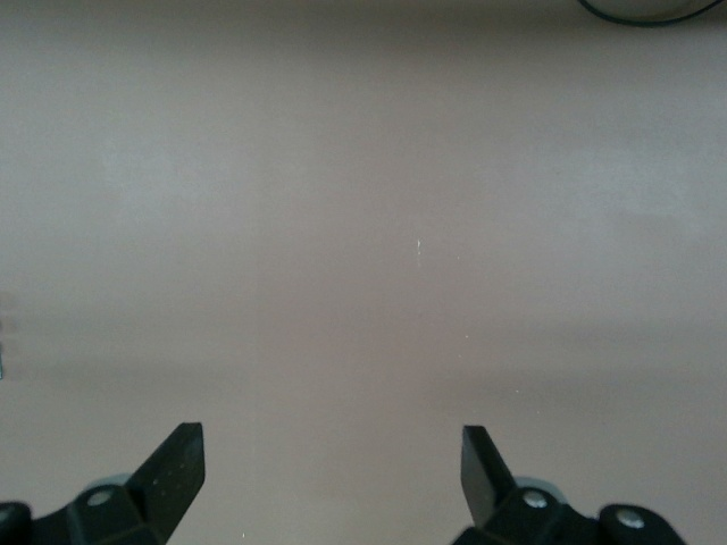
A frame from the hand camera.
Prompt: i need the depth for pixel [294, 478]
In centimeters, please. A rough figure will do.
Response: Roughly 60 cm.

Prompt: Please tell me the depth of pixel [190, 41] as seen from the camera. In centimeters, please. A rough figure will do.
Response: Estimated at 55 cm.

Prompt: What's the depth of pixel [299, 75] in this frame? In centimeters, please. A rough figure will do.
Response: Maybe 55 cm.

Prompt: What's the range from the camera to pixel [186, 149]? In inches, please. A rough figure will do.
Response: Close to 22 in.

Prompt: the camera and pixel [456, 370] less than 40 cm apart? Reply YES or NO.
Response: NO.

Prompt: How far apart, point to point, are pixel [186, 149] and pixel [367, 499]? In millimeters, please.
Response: Straight line: 525 mm.

